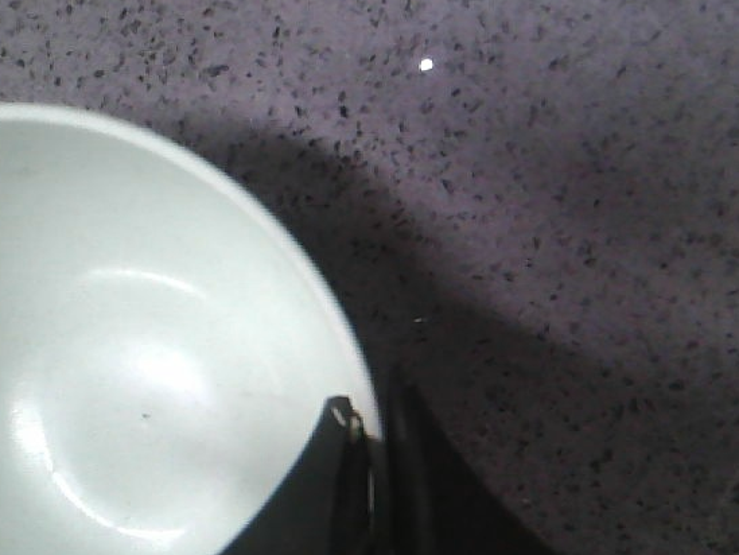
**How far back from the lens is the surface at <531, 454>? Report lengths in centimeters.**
I'd say 15.8 centimeters.

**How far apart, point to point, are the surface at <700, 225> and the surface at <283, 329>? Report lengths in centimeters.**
It comes to 9.8 centimeters.

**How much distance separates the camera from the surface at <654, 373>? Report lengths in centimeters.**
About 15.5 centimeters from the camera.

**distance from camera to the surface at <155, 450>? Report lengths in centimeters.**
Roughly 15.6 centimeters from the viewpoint.

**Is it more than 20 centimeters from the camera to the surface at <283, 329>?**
no

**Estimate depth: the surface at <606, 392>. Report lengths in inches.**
That's 6.2 inches.

